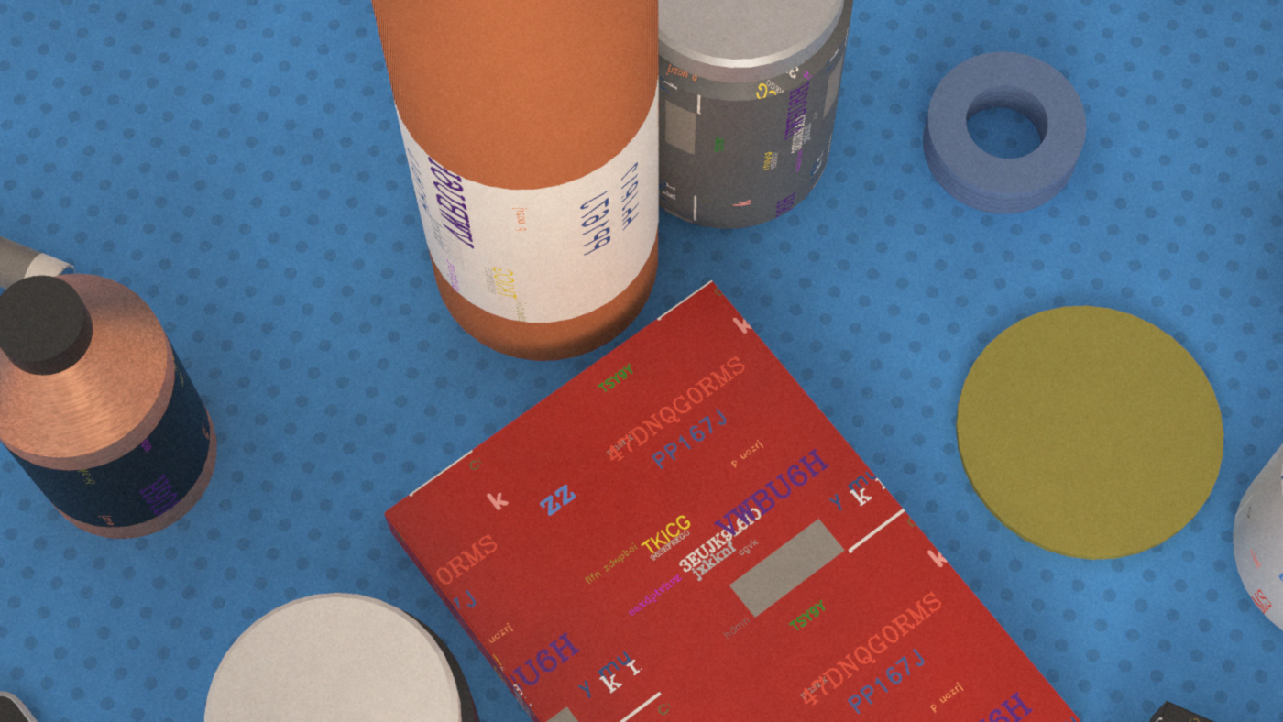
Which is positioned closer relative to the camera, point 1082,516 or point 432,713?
point 432,713

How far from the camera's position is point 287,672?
2.387ft

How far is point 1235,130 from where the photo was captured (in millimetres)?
924

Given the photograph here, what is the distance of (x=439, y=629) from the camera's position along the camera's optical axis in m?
0.854

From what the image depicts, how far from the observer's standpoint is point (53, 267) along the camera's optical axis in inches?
34.93

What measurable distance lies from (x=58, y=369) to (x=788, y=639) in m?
0.270

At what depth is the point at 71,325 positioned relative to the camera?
74.8cm

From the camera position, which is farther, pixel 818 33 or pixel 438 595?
pixel 438 595

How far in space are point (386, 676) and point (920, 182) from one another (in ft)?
1.043

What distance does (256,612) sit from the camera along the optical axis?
2.810 feet

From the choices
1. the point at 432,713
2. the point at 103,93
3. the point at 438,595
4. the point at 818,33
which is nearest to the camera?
the point at 432,713

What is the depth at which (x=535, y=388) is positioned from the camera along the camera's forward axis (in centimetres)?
88.7

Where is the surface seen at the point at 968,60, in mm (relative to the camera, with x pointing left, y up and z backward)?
(-129, 118, -915)

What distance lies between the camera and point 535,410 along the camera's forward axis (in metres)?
0.857

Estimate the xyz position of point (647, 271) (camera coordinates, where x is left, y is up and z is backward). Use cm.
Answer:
(-0.2, 3.4, -87.4)

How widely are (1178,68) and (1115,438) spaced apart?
0.163 meters

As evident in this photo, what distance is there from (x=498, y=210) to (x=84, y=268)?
0.223 meters
